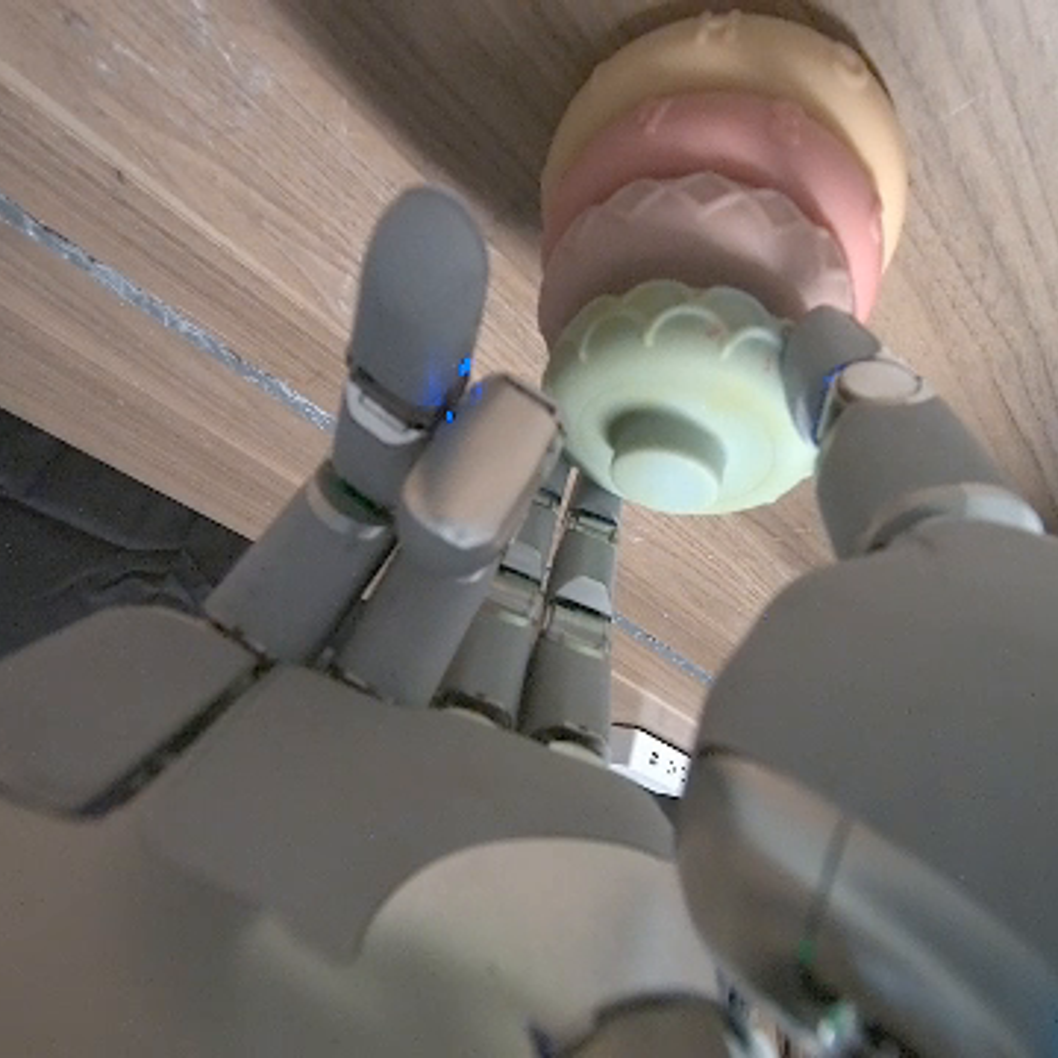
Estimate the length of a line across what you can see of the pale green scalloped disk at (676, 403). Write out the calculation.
True size ≈ 4.4 cm
Edge pixels: (648, 284), (702, 513)
Size in pixels = √((702 − 648)² + (513 − 284)²) = 235 px
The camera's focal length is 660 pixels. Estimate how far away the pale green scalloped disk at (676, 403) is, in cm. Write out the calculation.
Depth = focal length × true size / size in pixels = 660 × 4.4 / 235 = 12.4 cm
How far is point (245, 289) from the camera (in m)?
0.272
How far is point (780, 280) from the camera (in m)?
0.127
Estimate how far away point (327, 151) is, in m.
0.201
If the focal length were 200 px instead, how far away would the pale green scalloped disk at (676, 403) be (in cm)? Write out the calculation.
Depth = focal length × true size / size in pixels = 200 × 4.4 / 235 = 3.7 cm
